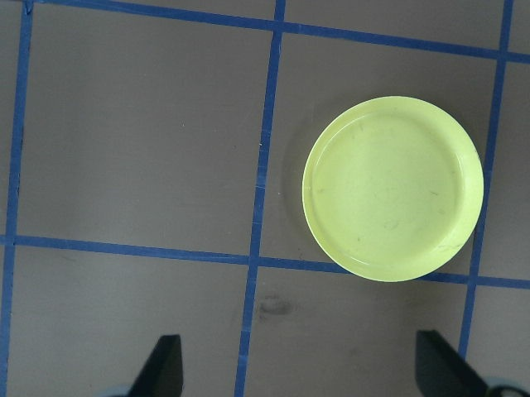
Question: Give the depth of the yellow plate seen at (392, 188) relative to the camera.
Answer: 0.394 m

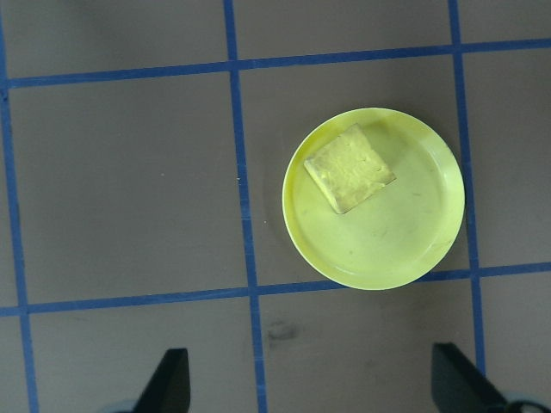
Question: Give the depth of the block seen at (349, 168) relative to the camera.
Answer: 0.359 m

